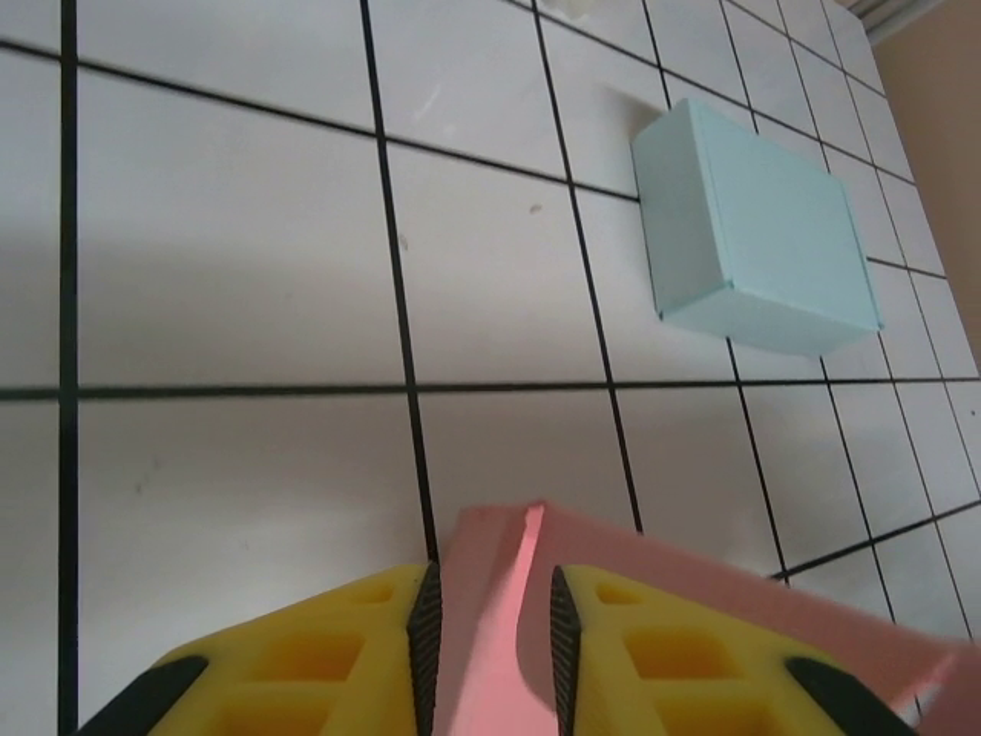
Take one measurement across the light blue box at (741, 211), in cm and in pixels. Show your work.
Real size ≈ 13.7 cm
Opposite edges: (716, 114), (779, 351)
Size in pixels = √((779 − 716)² + (351 − 114)²) = 245 px
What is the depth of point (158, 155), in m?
0.18
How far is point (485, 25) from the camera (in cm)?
28.6
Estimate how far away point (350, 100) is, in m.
0.23
